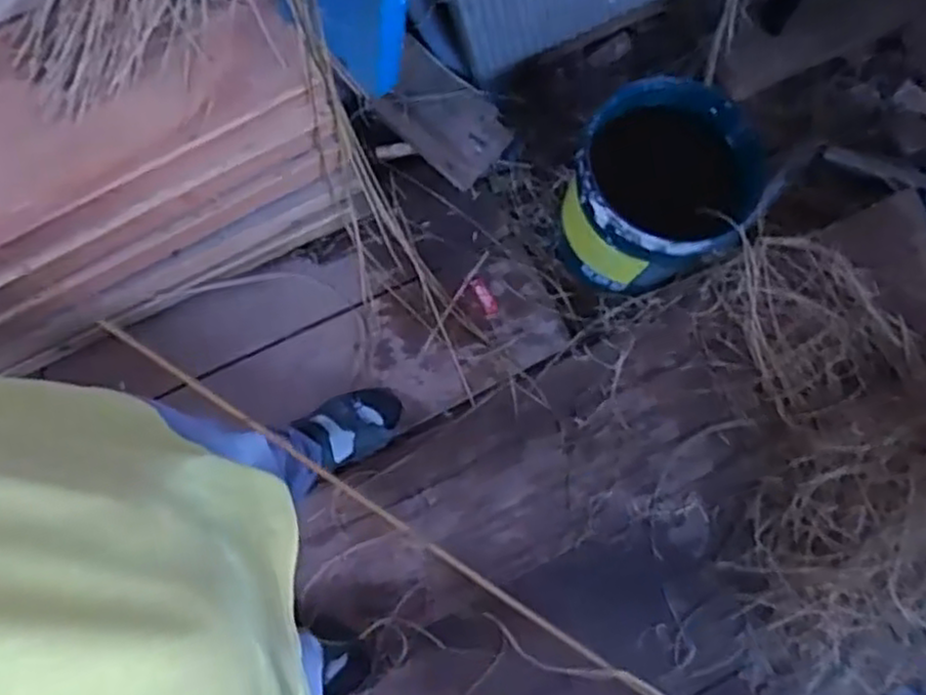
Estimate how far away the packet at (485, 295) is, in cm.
136.1
